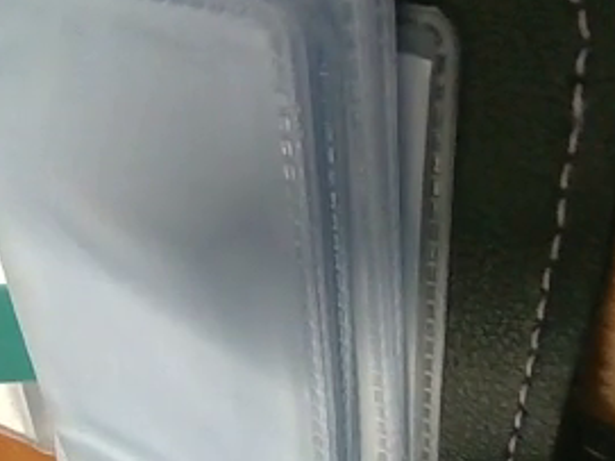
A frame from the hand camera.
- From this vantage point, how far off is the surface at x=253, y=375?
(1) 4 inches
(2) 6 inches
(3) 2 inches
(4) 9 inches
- (1) 4 inches
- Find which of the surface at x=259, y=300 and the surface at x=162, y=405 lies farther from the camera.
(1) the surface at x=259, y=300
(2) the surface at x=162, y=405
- (2) the surface at x=162, y=405
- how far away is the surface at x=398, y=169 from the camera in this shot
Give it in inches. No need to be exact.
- 3 inches
